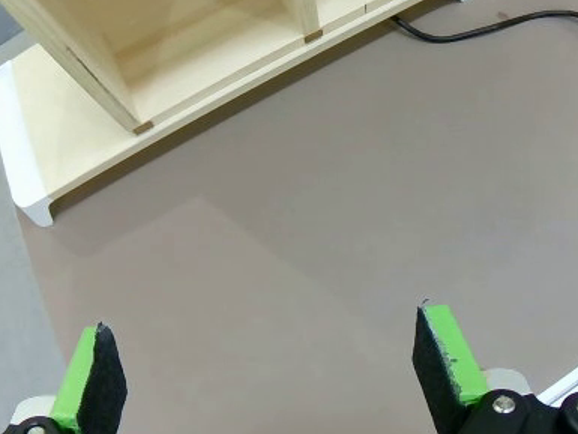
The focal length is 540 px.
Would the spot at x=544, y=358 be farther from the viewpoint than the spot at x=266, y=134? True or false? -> false
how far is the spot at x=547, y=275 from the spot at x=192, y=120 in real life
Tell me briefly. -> 39.7 cm or so.
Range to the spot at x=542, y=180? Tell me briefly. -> Depth: 50.9 cm.
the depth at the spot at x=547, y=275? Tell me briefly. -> About 48.6 cm.
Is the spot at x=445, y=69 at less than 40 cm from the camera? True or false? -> false
